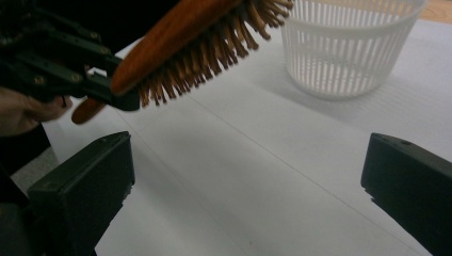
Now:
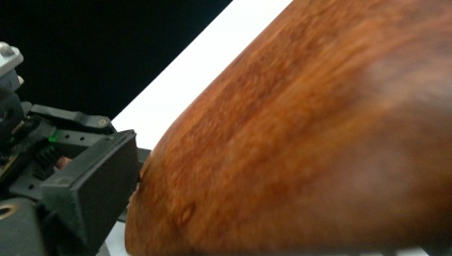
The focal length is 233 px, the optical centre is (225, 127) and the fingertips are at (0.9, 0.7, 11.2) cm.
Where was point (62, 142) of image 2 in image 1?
[59, 38]
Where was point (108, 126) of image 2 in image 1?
[97, 39]
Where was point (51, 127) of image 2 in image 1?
[52, 26]
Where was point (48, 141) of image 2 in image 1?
[48, 35]
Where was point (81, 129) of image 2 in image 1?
[76, 35]
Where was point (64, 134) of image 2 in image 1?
[61, 34]
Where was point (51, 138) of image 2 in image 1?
[51, 33]
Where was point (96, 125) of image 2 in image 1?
[88, 35]
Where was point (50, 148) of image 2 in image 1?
[48, 41]
